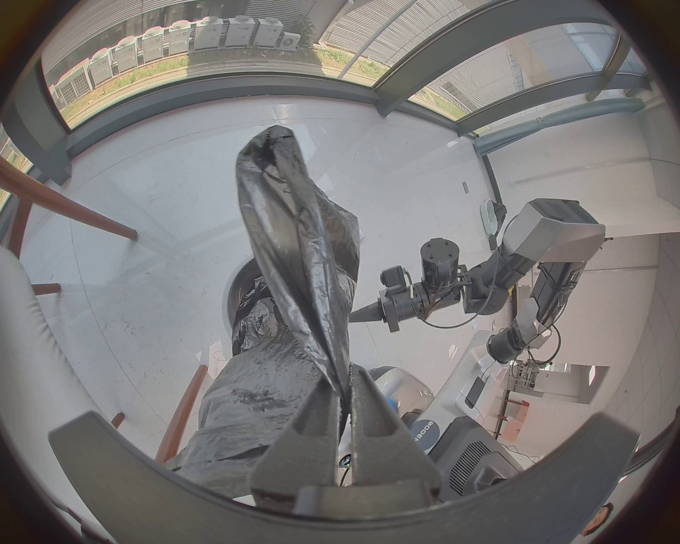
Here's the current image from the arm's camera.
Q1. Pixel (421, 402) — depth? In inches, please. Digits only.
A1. 21.4

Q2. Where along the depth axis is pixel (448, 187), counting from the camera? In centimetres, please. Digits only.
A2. 121.6

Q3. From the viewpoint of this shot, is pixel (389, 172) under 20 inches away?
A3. No

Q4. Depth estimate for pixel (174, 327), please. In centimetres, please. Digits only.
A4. 38.8

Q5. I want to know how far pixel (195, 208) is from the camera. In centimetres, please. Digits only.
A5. 42.6

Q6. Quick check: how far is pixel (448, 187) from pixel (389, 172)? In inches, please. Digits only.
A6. 27.5

